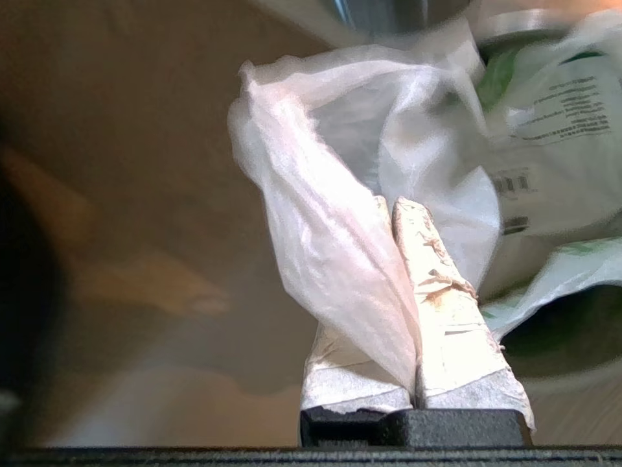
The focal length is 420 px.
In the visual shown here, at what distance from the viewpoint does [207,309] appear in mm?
649

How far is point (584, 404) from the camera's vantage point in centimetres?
54.4

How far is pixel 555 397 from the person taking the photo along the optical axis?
0.547 m

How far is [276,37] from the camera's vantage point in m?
0.566

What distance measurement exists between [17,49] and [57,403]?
0.565 meters

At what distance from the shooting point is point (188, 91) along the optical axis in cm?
60.9

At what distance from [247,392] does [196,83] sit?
45.8cm

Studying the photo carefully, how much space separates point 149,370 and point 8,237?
27.5cm

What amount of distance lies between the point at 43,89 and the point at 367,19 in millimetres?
499

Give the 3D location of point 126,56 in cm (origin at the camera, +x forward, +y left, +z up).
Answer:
(62.7, 26.2, 25.4)

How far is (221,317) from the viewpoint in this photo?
64.4 centimetres

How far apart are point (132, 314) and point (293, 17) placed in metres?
0.503

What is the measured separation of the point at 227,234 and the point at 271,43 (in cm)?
27.2

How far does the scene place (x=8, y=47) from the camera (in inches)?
26.64

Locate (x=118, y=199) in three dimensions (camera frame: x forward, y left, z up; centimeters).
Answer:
(66.5, 28.9, 5.2)

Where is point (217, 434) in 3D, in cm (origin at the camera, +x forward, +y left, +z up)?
(67.1, 14.5, -31.5)

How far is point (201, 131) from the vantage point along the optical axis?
612 millimetres

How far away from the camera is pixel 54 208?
0.701 metres
